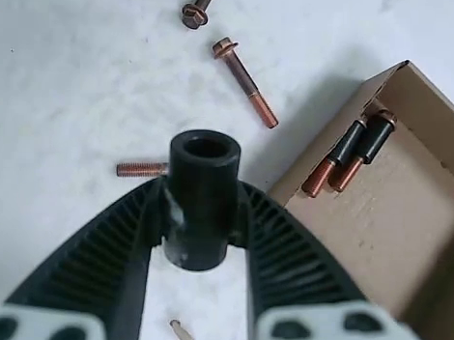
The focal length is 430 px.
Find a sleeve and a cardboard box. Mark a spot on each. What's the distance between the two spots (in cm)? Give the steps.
Sleeve: at (204, 164), depth ≈ 11.1 cm
Cardboard box: at (407, 227), depth ≈ 32.9 cm
Difference across the image ≈ 16.3 cm
Depth difference = 32.9 − 11.1 = 21.8 cm
Distance = √(difference across the image² + depth difference²) = √(16.3² + 21.8²) = 27.2 cm
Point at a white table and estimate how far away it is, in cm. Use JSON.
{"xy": [12, 82], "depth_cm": 28.2}
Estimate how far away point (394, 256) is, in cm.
32.2
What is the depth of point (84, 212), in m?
0.28
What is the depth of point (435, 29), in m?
0.37
